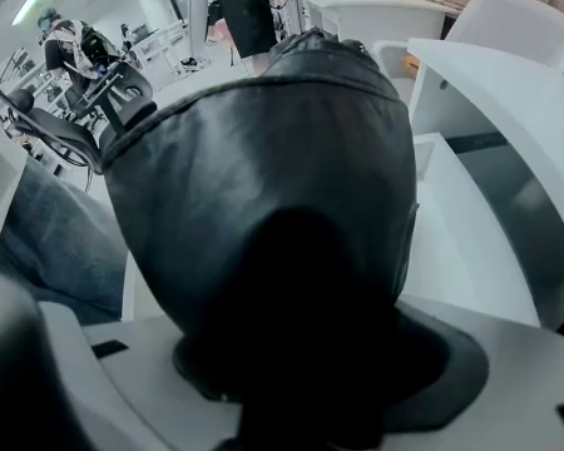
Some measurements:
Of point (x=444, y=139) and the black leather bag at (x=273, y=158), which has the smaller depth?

black leather bag at (x=273, y=158)

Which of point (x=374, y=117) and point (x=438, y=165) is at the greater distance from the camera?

point (x=438, y=165)

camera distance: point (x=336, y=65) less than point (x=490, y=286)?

Yes.

